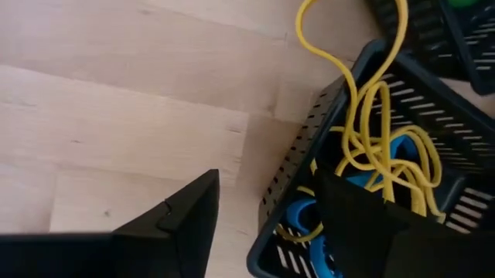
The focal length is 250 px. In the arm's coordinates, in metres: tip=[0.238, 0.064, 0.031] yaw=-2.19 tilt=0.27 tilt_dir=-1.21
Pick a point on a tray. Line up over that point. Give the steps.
Tray: at (298, 174)
Where the gripper would land: (252, 158)
Gap right in the picture ~ 0.011 m
Gap up in the picture ~ 0.003 m
Picture right, in the arm's axes = (cos(yaw), sin(yaw)) = (cos(-2.19), sin(-2.19)) = (-0.580, -0.814)
Picture up, in the arm's axes = (-sin(yaw), cos(yaw)) = (0.814, -0.580)
Move = gap right * picture right + gap up * picture up = 0.011 * (-0.580, -0.814) + 0.003 * (0.814, -0.580) = (-0.004, -0.011) m
Target = tip + move = (0.238, 0.064) + (-0.004, -0.011) = (0.234, 0.053) m
Length of the move = sqrt((-0.004)**2 + (-0.011)**2) = 0.012 m
Lined up to begin with (within 0.02 m)? 0.012 < 0.02, so yes
